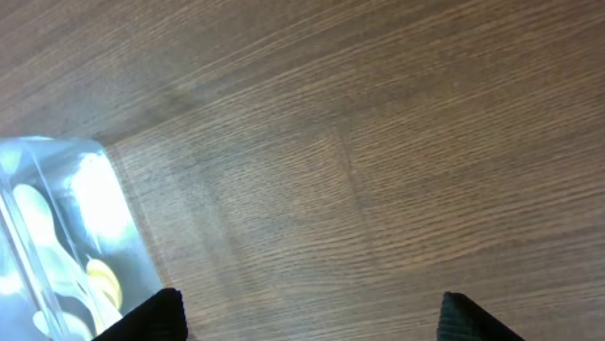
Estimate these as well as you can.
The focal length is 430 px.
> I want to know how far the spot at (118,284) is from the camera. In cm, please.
33.6 cm
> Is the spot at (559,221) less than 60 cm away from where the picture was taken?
Yes
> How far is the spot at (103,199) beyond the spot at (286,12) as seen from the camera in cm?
6.2 cm
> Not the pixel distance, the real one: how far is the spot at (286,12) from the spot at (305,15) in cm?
1.3 cm
